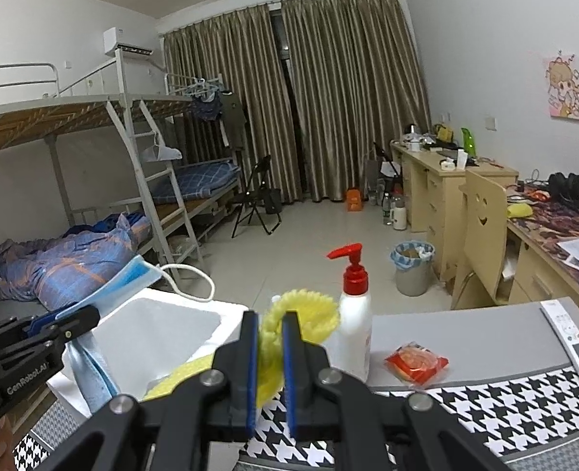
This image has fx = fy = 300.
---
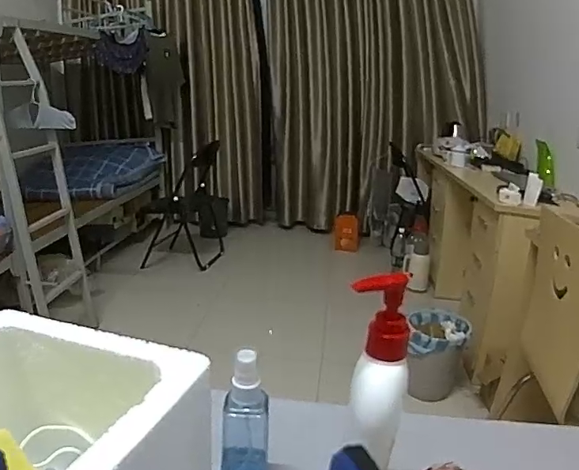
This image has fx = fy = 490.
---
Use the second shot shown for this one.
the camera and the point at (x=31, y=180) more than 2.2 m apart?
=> Yes.
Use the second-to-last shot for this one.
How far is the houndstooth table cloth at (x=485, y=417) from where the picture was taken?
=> Roughly 0.25 m.
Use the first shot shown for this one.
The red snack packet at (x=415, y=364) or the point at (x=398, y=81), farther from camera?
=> The point at (x=398, y=81).
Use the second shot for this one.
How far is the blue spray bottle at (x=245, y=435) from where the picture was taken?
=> Roughly 0.34 m.
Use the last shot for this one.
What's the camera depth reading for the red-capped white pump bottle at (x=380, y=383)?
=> Roughly 0.29 m.
